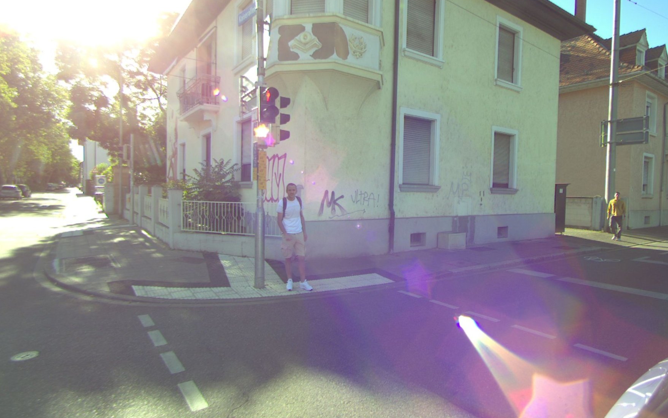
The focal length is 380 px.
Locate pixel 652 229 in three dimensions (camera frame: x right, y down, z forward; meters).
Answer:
(15.09, 0.92, 17.86)

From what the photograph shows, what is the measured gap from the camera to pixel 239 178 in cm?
1134

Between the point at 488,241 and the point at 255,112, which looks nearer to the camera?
the point at 255,112

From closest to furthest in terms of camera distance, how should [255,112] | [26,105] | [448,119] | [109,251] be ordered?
[255,112]
[109,251]
[448,119]
[26,105]

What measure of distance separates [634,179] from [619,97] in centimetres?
486

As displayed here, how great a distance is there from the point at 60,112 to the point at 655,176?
32.8 m

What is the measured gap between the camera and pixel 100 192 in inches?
1014

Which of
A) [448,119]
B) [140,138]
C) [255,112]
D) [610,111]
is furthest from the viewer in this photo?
[140,138]

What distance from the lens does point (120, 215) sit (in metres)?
18.4

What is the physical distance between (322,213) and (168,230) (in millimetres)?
4439

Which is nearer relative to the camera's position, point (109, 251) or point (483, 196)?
point (109, 251)

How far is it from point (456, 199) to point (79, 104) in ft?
65.7

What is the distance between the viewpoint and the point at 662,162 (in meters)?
20.8

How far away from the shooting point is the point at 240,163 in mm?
11360

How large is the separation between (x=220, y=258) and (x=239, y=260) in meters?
0.48

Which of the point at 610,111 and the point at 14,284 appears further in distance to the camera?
the point at 610,111

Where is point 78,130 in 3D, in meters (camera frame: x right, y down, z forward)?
(-13.98, -4.11, 20.73)

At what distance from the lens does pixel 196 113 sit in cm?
1350

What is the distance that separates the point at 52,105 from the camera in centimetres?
4381

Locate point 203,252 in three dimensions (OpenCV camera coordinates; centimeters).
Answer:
(-303, 96, 885)

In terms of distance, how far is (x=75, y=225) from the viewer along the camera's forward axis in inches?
610

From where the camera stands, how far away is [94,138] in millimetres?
21722

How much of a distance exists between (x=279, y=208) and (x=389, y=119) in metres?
4.39
